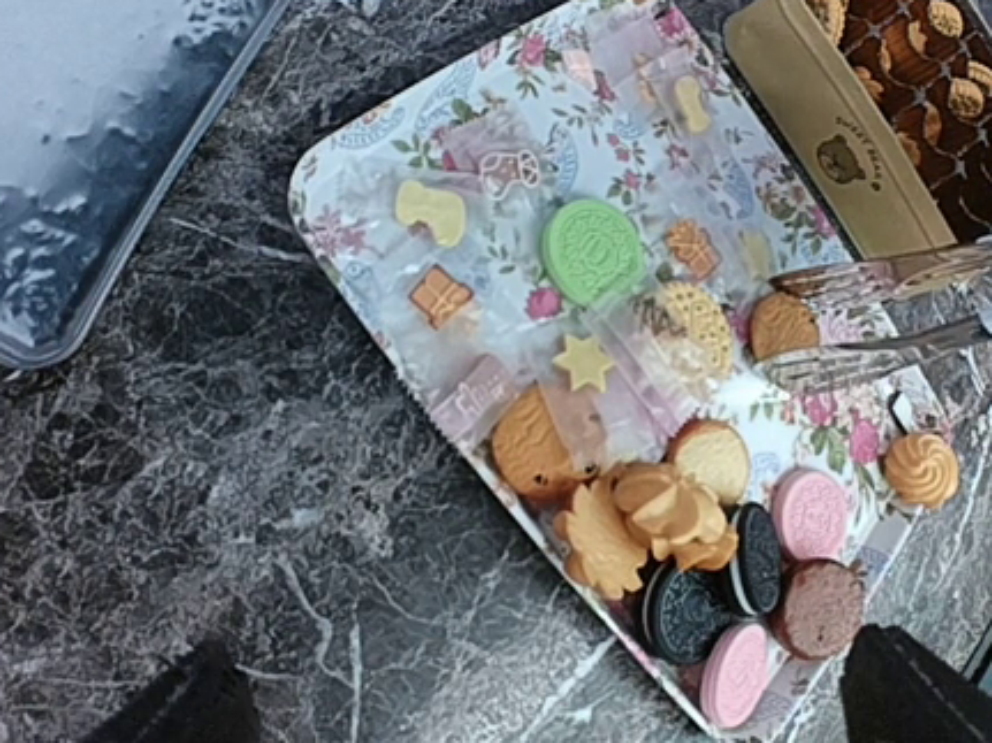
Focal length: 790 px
If the photo were read like a map with north at the top, which of the pink cookie at column 735, row 677 or the green cookie at column 592, row 251 would be further north?
the green cookie
If rows were numbered upward starting from the bottom edge, which of the green cookie at column 592, row 251 or the pink cookie at column 735, row 677 would be in a higher-numbered row?
the green cookie
Tracing a straight line with your finger from the green cookie at column 592, row 251 toward the tan cookie at column 781, row 327, do you move right or left?
right
